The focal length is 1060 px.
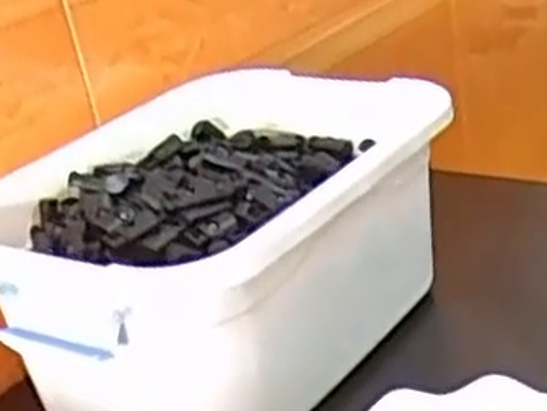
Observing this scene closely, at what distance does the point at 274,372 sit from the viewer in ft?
1.695

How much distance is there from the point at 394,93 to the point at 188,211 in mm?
151

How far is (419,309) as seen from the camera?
62.4 cm

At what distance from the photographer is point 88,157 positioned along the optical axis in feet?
2.041

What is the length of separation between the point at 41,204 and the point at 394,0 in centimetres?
40.4

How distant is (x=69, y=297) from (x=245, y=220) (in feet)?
0.324

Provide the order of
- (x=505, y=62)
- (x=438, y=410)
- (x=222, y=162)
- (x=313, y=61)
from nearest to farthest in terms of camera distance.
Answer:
(x=438, y=410) < (x=222, y=162) < (x=313, y=61) < (x=505, y=62)

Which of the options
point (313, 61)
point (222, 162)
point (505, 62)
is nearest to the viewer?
point (222, 162)

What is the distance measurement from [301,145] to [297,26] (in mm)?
179

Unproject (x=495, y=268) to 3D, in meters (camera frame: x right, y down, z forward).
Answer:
(0.137, 0.039, 0.645)

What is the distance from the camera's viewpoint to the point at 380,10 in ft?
2.885

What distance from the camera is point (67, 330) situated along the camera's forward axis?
20.20 inches

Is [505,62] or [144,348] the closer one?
[144,348]

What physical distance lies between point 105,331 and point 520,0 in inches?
47.44

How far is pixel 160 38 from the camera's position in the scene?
0.695m

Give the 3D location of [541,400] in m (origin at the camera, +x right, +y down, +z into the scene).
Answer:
(0.124, 0.091, 0.484)

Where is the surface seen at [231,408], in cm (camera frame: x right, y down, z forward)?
(-2.0, 9.7, 51.4)

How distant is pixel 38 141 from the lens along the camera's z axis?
0.623 meters

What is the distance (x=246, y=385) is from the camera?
0.508 meters

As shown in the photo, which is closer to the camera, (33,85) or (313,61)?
(33,85)

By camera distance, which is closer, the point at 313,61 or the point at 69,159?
the point at 69,159

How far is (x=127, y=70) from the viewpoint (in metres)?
0.683
